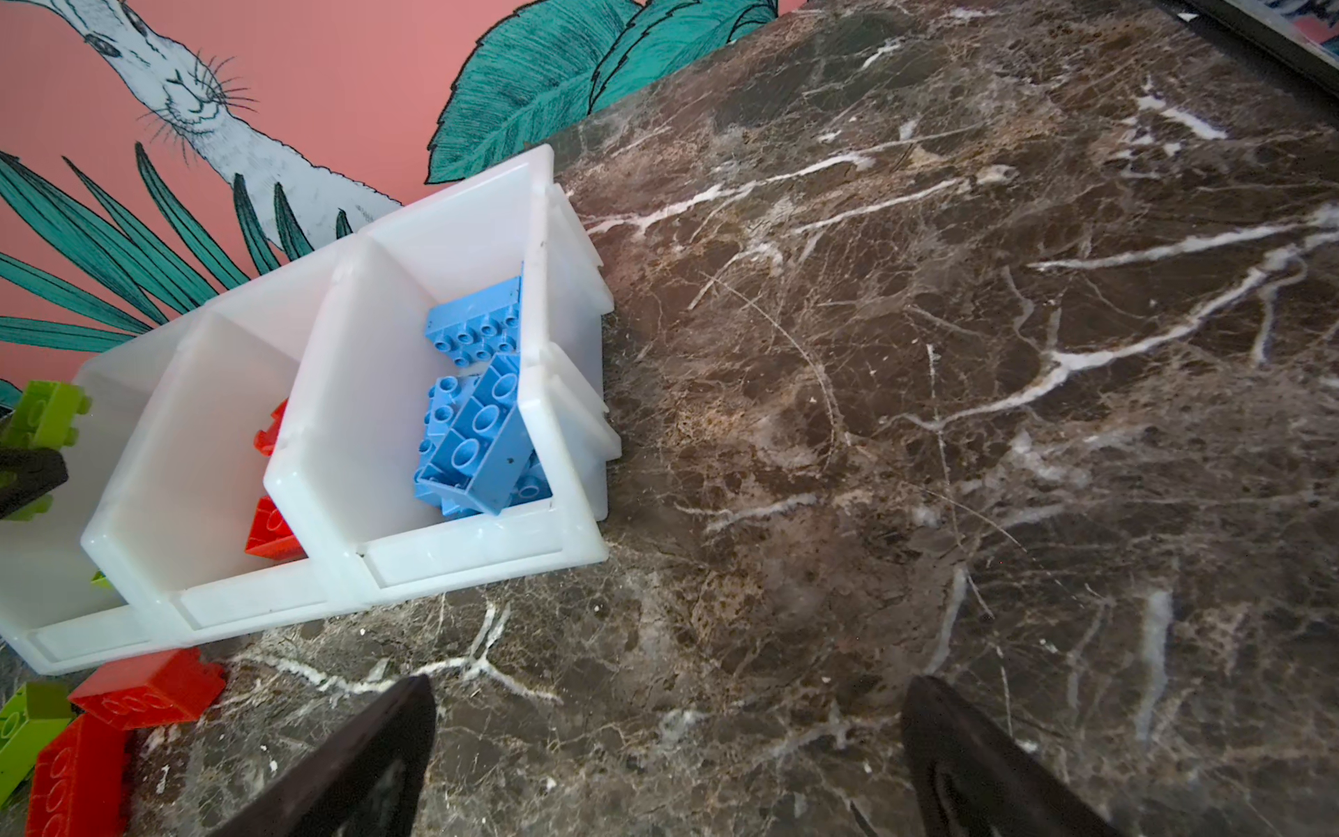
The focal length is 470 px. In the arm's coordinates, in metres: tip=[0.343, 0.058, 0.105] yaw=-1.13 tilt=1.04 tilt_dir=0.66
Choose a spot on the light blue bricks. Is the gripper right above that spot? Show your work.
Light blue bricks: pixel (471, 434)
Spot straight below the gripper: (748, 712)
Gap right in the image ≈ -0.101 m
Gap up in the image ≈ 0.100 m
Image right, in the arm's axes = (cos(yaw), sin(yaw)) = (cos(-1.13), sin(-1.13)) = (0.427, -0.904)
Image up, in the arm's axes = (-sin(yaw), cos(yaw)) = (0.904, 0.427)
Move = gap right * image right + gap up * image up = -0.101 * (0.427, -0.904) + 0.100 * (0.904, 0.427) = (0.047, 0.134) m
Goal = tip + move = (0.343, 0.058) + (0.047, 0.134) = (0.390, 0.192) m
Distance to move = sqrt(0.047^2 + 0.134^2) = 0.142 m
Lined up (within 0.02 m)? 0.142 >= 0.02, so no
